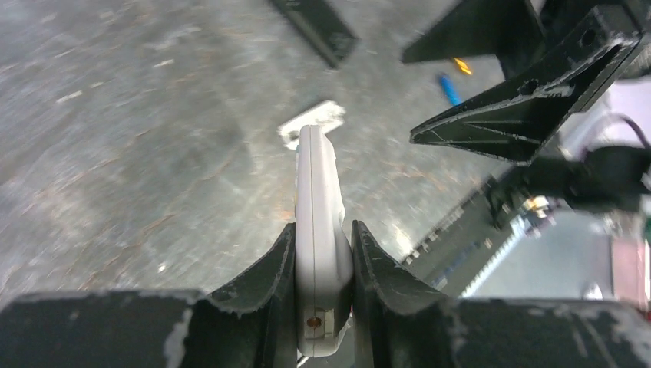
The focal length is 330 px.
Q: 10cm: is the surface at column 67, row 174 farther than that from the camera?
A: yes
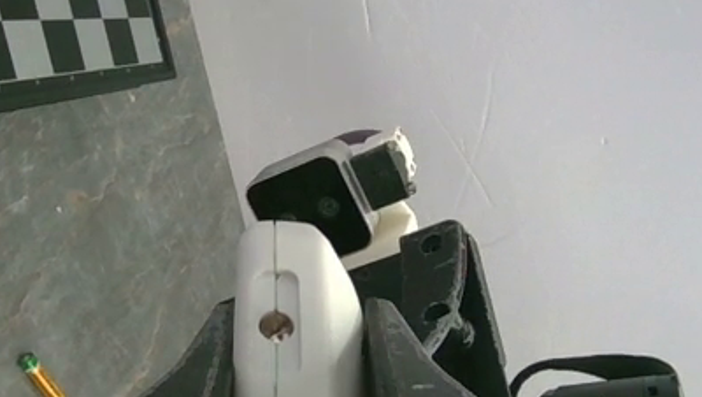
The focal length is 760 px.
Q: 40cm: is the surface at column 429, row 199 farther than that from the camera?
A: yes
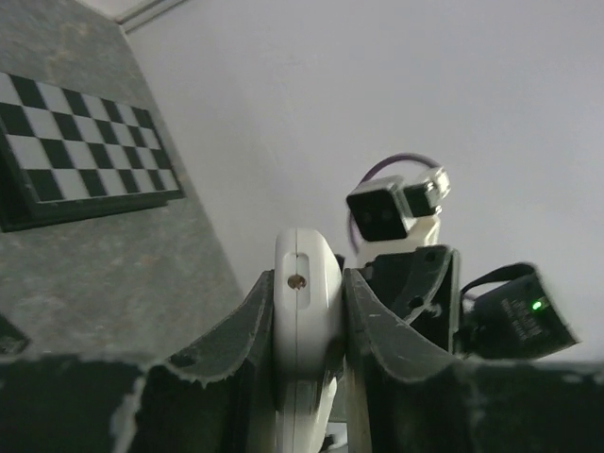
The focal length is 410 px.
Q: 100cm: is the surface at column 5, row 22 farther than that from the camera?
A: no
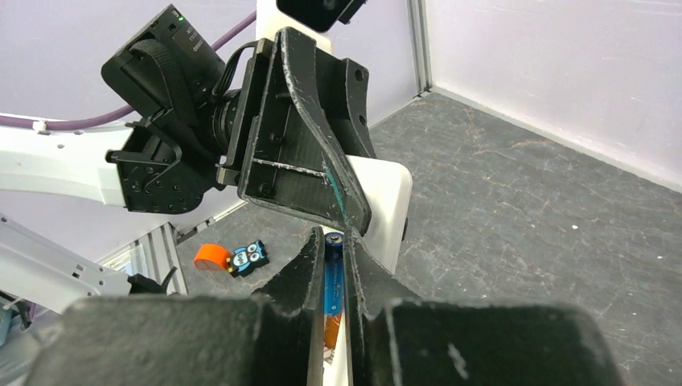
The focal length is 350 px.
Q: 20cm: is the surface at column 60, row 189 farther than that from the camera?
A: yes
